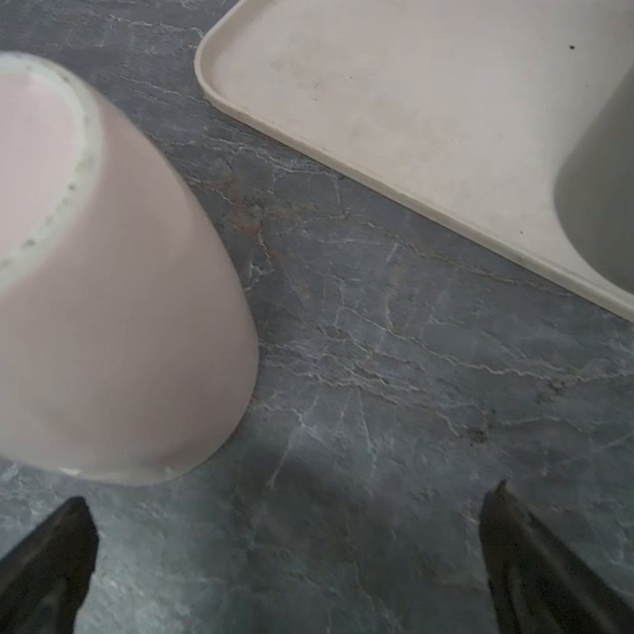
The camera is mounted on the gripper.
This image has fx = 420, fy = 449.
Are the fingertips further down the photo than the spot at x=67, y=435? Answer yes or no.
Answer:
Yes.
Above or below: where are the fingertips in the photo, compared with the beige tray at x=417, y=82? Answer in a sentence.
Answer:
The fingertips appear below the beige tray at x=417, y=82 in the photo.
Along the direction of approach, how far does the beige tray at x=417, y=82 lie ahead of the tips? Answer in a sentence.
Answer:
The approach depth from the fingertips to the beige tray at x=417, y=82 is about 16.5 centimetres.
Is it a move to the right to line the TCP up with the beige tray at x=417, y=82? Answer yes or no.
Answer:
yes
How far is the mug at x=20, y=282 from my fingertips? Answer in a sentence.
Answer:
The gap from the gripper tips to the mug at x=20, y=282 is around 7.0 centimetres.
